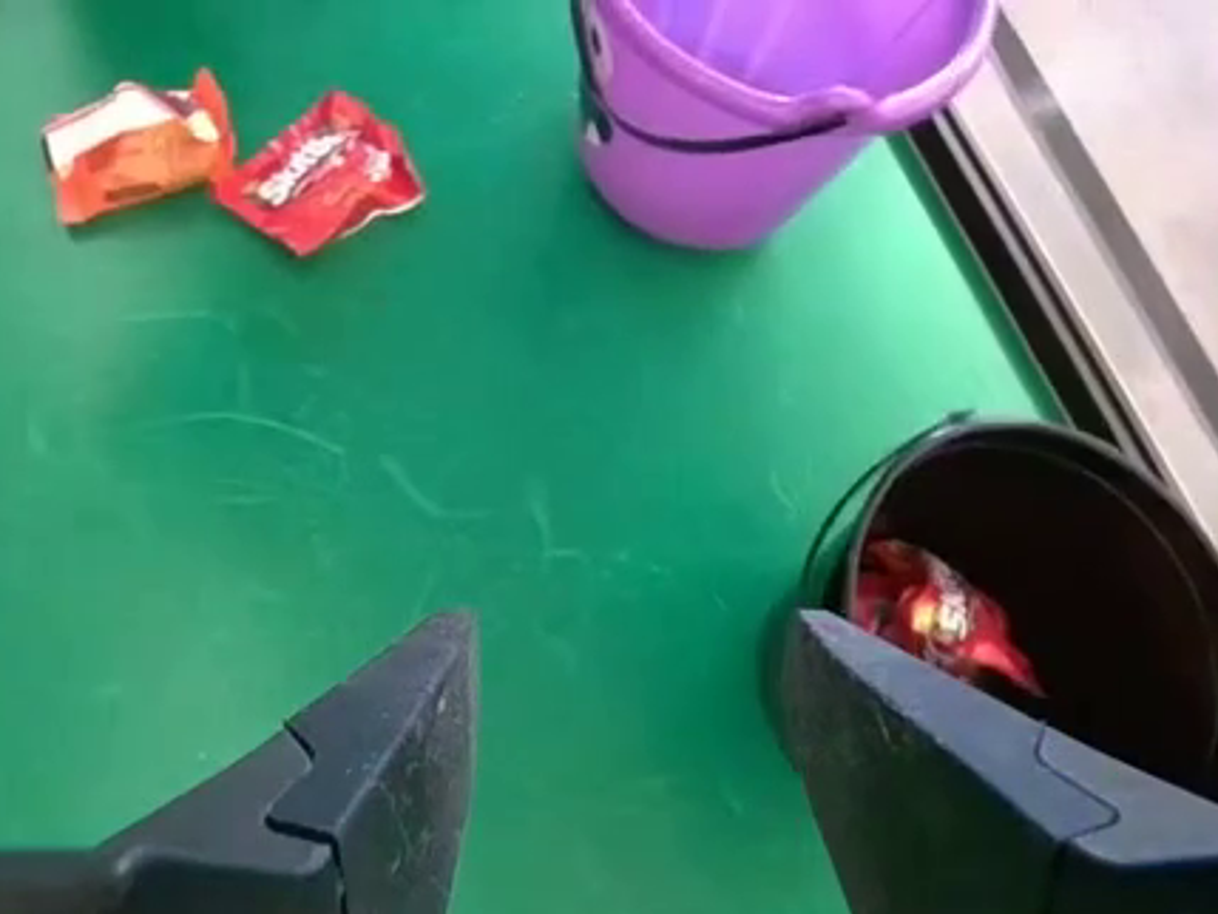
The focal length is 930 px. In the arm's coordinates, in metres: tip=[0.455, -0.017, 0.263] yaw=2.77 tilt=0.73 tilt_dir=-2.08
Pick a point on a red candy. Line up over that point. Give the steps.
Red candy: pixel (330, 180)
Where the gripper would land: (511, 791)
Offset right in the image: about -0.089 m
Offset up in the image: about 0.256 m
Image right, in the arm's axes = (cos(yaw), sin(yaw)) = (cos(2.77), sin(2.77)) = (-0.932, 0.363)
Image up, in the arm's axes = (-sin(yaw), cos(yaw)) = (-0.363, -0.932)
Move = offset right * image right + offset up * image up = -0.089 * (-0.932, 0.363) + 0.256 * (-0.363, -0.932) = (-0.010, -0.271) m
Target = tip + move = (0.455, -0.017) + (-0.010, -0.271) = (0.445, -0.288) m
Length of the move = sqrt((-0.010)^2 + (-0.271)^2) = 0.271 m
Lined up before moving (within 0.02 m)? 0.271 >= 0.02, so no
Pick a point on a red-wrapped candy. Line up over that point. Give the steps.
Red-wrapped candy: pixel (924, 611)
Where the gripper would land: (511, 791)
Offset right in the image: about 0.147 m
Offset up in the image: about 0.063 m
Image right, in the arm's axes = (cos(yaw), sin(yaw)) = (cos(2.77), sin(2.77)) = (-0.932, 0.363)
Image up, in the arm's axes = (-sin(yaw), cos(yaw)) = (-0.363, -0.932)
Move = offset right * image right + offset up * image up = 0.147 * (-0.932, 0.363) + 0.063 * (-0.363, -0.932) = (-0.160, -0.005) m
Target = tip + move = (0.455, -0.017) + (-0.160, -0.005) = (0.295, -0.022) m
Length of the move = sqrt((-0.160)^2 + (-0.005)^2) = 0.160 m
Lined up before moving (within 0.02 m)? 0.160 >= 0.02, so no
